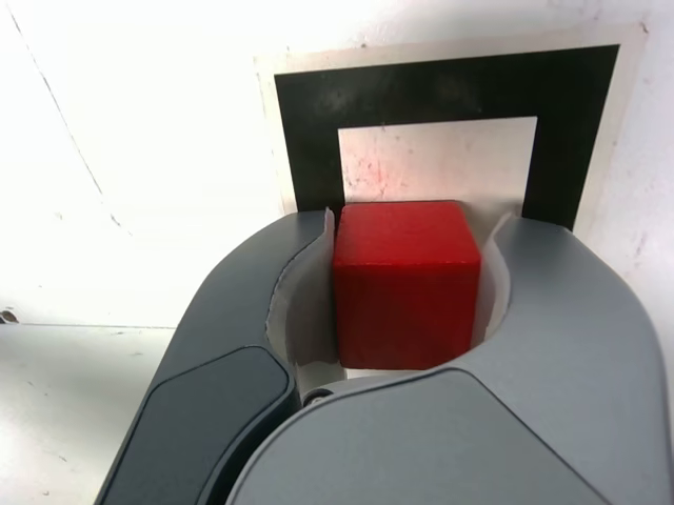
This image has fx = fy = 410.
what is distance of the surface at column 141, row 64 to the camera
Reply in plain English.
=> It's roughly 13.0 centimetres from the lens.
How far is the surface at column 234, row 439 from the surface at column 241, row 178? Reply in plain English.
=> 10.5 centimetres or so.
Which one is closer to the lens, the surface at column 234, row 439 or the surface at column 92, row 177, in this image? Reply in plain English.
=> The surface at column 234, row 439 is closest.
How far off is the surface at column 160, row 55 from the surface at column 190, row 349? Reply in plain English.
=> The distance is about 9.9 centimetres.
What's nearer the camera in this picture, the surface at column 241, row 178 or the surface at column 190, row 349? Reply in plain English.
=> Closer: the surface at column 190, row 349
